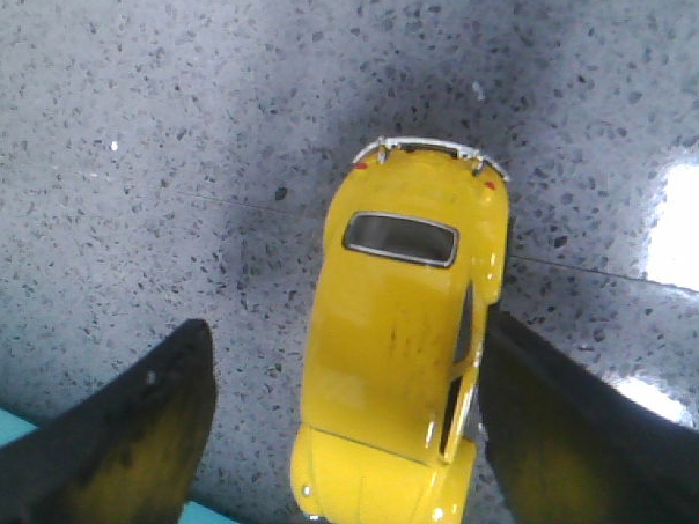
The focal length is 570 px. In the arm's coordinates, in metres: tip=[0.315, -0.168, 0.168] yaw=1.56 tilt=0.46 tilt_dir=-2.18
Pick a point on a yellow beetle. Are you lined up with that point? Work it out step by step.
Yellow beetle: pixel (402, 339)
Where the gripper would land: (354, 371)
Offset right in the image: about 0.010 m
Offset up in the image: about 0.008 m
Image right, in the arm's axes = (cos(yaw), sin(yaw)) = (cos(1.56), sin(1.56)) = (0.011, 1.000)
Image up, in the arm's axes = (-sin(yaw), cos(yaw)) = (-1.000, 0.011)
Move = offset right * image right + offset up * image up = 0.010 * (0.011, 1.000) + 0.008 * (-1.000, 0.011) = (-0.008, 0.010) m
New position = tip + move = (0.315, -0.168) + (-0.008, 0.010) = (0.307, -0.158) m
Distance to move = sqrt((-0.008)^2 + 0.010^2) = 0.013 m
Lined up (within 0.02 m)? 0.013 < 0.02, so yes
